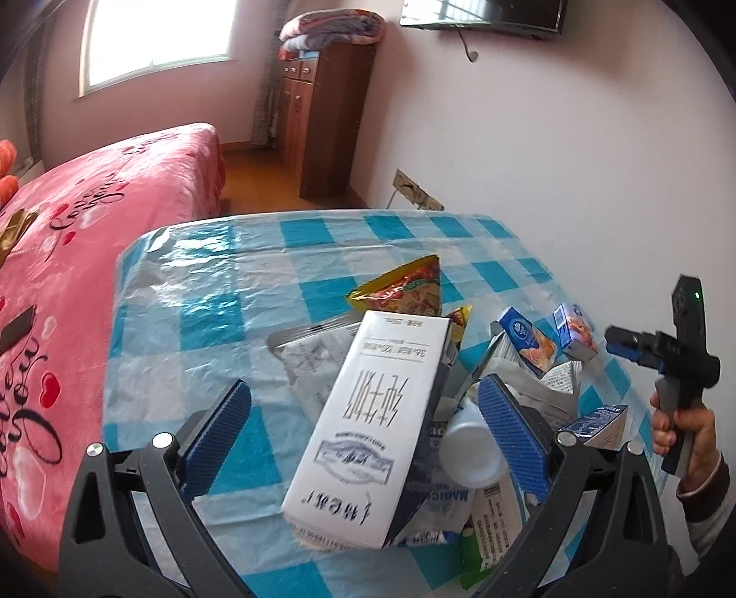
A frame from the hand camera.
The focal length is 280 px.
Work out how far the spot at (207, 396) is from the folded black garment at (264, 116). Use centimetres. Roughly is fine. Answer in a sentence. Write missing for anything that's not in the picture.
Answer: missing
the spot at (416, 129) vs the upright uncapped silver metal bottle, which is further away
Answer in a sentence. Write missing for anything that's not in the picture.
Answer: missing
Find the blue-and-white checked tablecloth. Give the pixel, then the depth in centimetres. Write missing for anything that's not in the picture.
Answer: (229, 285), 24 centimetres
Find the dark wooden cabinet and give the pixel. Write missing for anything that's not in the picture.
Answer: (326, 123)
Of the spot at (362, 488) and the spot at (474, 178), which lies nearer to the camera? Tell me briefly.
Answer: The spot at (362, 488), I think.
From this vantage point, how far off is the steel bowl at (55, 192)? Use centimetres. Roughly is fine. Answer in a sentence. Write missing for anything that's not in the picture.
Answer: missing
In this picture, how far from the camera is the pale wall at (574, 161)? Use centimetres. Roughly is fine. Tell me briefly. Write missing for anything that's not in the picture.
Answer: 48 centimetres or so.
